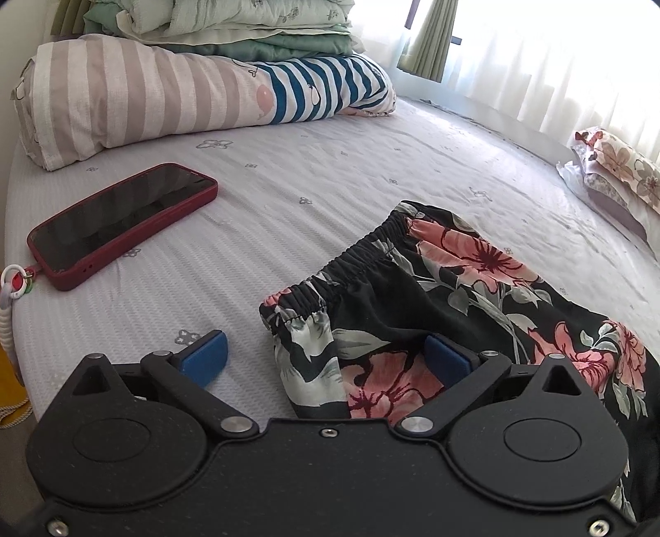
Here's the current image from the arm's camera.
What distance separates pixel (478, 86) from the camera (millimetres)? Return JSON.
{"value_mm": 1286}
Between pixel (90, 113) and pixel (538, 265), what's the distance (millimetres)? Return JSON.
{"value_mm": 531}
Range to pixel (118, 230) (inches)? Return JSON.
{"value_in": 7.1}
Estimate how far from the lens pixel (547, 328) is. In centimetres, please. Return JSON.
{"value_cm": 18.7}
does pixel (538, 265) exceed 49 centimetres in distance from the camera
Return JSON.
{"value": false}
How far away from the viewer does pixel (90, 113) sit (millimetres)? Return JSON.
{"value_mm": 229}
